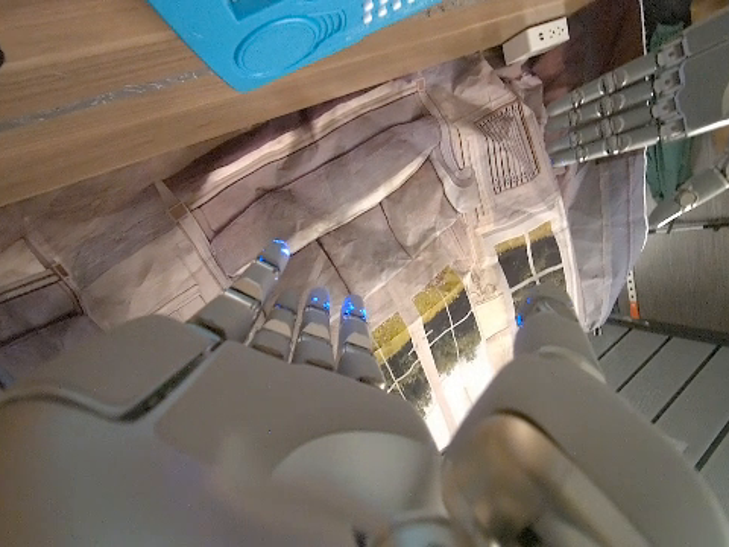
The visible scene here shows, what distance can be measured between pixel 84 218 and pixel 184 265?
0.489 ft

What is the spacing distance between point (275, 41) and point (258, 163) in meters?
0.418

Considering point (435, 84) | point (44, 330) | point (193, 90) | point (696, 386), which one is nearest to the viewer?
point (193, 90)

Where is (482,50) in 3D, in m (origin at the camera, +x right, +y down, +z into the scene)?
(0.276, -0.485, 0.827)

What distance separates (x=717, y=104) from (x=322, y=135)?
54.8cm

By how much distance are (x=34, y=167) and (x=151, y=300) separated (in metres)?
0.207

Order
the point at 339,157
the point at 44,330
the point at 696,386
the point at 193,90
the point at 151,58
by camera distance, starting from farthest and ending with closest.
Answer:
the point at 696,386
the point at 339,157
the point at 44,330
the point at 193,90
the point at 151,58

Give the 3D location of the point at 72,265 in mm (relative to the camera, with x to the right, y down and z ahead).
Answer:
(-435, -11, 483)

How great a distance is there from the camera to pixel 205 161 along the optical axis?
0.561 meters

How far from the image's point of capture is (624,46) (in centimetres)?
94.3

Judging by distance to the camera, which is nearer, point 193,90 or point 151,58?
point 151,58

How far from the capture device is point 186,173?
54.8cm

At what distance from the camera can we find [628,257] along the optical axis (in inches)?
42.15

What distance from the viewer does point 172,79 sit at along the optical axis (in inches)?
12.78

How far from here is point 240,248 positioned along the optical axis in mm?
616

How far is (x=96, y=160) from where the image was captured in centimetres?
44.1

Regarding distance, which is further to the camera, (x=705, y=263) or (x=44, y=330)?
(x=705, y=263)

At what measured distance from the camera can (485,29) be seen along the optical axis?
64.2cm

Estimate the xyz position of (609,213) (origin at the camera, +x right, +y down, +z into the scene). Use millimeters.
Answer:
(713, -160, 1022)

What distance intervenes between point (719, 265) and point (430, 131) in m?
1.821

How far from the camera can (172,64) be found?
29.9 cm

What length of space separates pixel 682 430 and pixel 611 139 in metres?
1.783
